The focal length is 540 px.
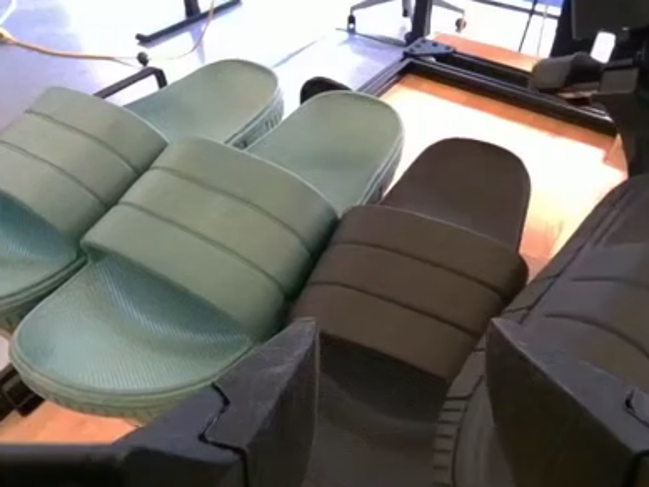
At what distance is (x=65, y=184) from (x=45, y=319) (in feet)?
0.193

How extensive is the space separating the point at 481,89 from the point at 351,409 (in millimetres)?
643

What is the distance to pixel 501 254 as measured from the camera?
209 millimetres

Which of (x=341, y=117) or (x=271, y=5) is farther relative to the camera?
(x=271, y=5)

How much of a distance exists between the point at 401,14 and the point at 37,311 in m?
3.112

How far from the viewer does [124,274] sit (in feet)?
0.728

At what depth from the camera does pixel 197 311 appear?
8.74 inches

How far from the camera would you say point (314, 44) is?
9.068ft

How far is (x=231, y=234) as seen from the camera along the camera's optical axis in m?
0.224

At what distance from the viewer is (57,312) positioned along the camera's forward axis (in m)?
0.210

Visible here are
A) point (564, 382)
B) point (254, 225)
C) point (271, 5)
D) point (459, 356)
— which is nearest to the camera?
point (564, 382)

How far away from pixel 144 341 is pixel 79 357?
2.4 cm

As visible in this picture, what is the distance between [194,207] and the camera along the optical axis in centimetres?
22.6

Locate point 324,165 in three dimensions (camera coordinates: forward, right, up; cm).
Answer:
(28.9, 0.0, 4.1)

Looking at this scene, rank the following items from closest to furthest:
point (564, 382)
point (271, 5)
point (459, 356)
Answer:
1. point (564, 382)
2. point (459, 356)
3. point (271, 5)

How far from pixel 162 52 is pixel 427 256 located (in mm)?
2729

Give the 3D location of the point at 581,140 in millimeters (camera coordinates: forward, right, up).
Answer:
(667, 326, 130)

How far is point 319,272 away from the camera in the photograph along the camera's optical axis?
0.714 ft

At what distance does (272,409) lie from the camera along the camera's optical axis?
0.069 metres

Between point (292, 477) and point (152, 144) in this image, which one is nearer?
point (292, 477)

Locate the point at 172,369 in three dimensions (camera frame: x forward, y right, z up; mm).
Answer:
(210, -58, -48)

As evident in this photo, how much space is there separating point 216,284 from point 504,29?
2954 mm

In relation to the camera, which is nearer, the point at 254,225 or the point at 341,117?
the point at 254,225
